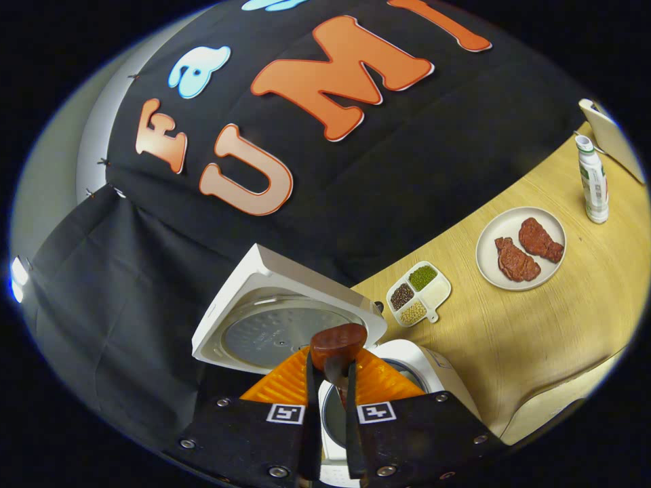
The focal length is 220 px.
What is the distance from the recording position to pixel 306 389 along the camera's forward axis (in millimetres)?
81

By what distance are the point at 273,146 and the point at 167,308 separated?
904mm

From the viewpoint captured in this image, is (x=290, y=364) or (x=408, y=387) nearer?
(x=408, y=387)

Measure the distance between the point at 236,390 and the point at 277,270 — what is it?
0.862 meters

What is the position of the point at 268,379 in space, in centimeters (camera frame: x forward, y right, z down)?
(8.8, -2.9, 7.8)

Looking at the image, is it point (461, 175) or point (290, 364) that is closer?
point (290, 364)

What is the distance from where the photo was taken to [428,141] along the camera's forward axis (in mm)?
459

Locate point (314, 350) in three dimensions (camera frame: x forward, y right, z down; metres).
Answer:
(0.106, -0.006, 0.066)

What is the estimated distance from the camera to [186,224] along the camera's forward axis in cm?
73.6

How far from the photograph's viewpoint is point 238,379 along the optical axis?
68.2 cm

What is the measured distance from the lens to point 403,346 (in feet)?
0.909

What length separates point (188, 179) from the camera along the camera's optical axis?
60.3 centimetres

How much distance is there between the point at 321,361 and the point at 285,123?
0.565 m

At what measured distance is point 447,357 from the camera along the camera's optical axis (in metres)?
0.339

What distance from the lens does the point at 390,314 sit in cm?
57.5

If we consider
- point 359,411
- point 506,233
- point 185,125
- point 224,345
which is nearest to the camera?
point 359,411

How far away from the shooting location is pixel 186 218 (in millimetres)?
720

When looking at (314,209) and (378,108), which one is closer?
(378,108)

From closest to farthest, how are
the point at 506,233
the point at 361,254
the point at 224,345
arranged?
the point at 224,345 < the point at 506,233 < the point at 361,254

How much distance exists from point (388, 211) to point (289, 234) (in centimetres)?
33.3

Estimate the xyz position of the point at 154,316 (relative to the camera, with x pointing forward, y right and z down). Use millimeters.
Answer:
(696, -776, 365)

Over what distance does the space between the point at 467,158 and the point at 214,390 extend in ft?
4.146

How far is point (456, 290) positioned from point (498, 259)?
5.32 inches
